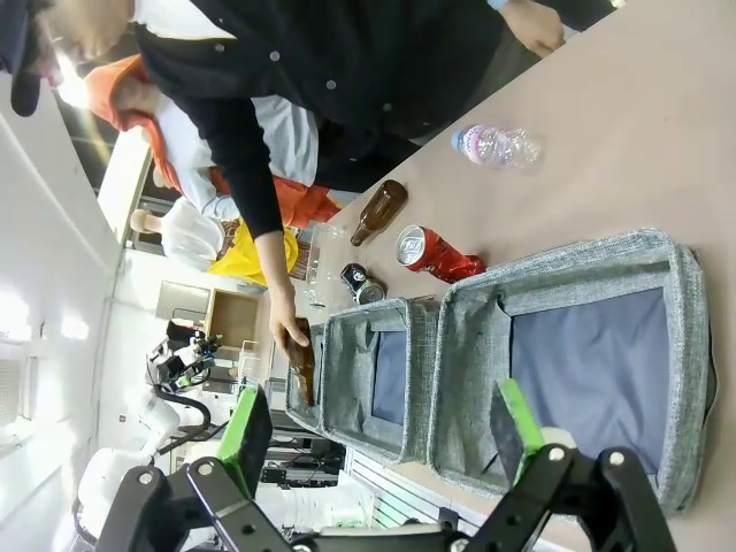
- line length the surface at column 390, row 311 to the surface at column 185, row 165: 93.2 cm.
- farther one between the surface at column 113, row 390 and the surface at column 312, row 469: The surface at column 113, row 390.
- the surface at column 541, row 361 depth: 41.2 cm.
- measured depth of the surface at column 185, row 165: 118.9 cm.
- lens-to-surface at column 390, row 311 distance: 61.8 cm.
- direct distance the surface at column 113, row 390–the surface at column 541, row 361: 538.5 cm.
